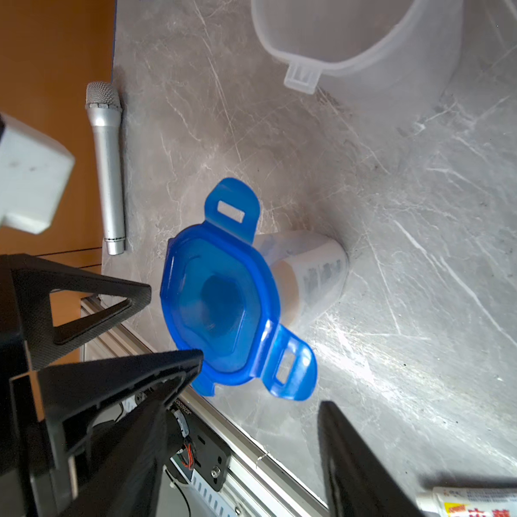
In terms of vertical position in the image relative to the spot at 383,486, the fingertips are further up.
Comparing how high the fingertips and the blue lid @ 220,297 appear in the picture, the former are lower.
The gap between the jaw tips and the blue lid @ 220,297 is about 6.6 cm.
